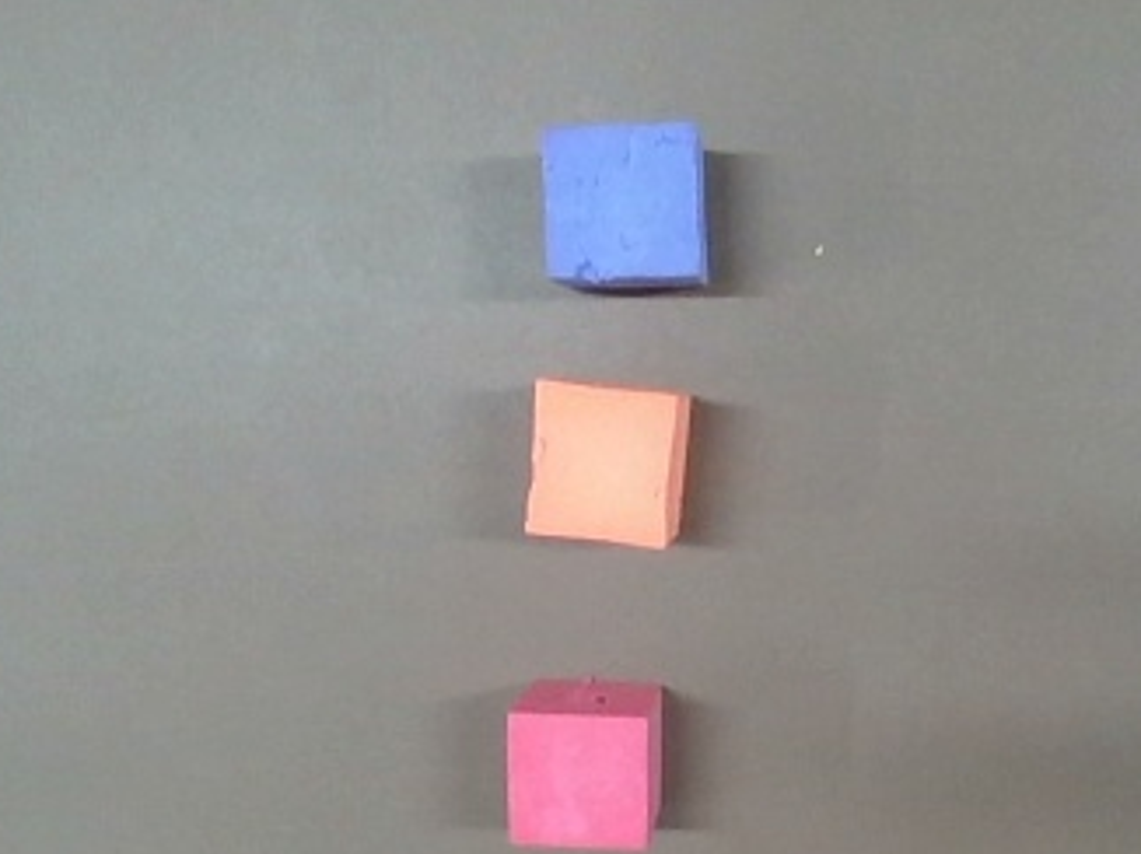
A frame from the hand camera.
To pick up the purple-blue cube at pixel <621, 208>, how wide is it across, in centimetres? Just the number. Answer: 6
I'm curious how wide the orange block at pixel <610, 460> is. [centimetres] Just the number. Answer: 6
With the gripper opened to 10 centimeters, will the red-pink cube at pixel <582, 768> fit between the fingers? (yes/no) Answer: Yes.
Work out how far the purple-blue cube at pixel <621, 208> is from the red-pink cube at pixel <582, 768>. [centimetres] Just the number. Answer: 23
